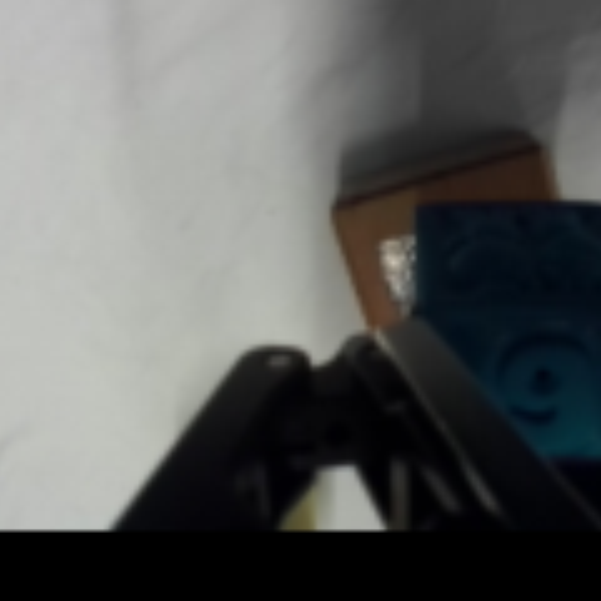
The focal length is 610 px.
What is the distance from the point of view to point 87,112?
0.272 metres

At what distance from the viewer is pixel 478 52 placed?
0.768 ft

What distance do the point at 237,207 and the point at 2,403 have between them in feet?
0.527

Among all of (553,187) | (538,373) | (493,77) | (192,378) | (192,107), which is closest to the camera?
(538,373)

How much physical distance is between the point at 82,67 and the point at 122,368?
0.143 meters

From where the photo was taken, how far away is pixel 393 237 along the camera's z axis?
9.23 inches

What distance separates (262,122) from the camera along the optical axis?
0.261 meters

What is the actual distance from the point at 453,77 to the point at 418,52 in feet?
0.059

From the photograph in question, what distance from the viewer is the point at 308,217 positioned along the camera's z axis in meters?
0.275

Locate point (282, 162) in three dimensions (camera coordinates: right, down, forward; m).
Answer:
(-0.008, -0.061, 0.267)

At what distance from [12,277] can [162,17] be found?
14.2 centimetres

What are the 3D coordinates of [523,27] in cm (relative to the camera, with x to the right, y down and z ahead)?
(9.0, -11.2, 22.7)

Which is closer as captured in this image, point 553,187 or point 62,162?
point 553,187

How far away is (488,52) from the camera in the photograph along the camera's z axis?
0.233 metres

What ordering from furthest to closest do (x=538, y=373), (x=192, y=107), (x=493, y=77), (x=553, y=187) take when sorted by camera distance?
(x=192, y=107) > (x=493, y=77) > (x=553, y=187) > (x=538, y=373)

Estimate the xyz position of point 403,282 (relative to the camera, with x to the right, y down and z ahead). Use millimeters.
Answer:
(41, -7, 241)

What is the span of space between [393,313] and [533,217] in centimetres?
11.0

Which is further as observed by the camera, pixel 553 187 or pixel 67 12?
pixel 67 12

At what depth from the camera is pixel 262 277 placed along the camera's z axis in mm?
290

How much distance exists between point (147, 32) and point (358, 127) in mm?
95

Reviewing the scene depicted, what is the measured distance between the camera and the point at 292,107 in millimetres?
256

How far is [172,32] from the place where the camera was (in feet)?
0.827

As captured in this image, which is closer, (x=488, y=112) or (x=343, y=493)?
(x=488, y=112)
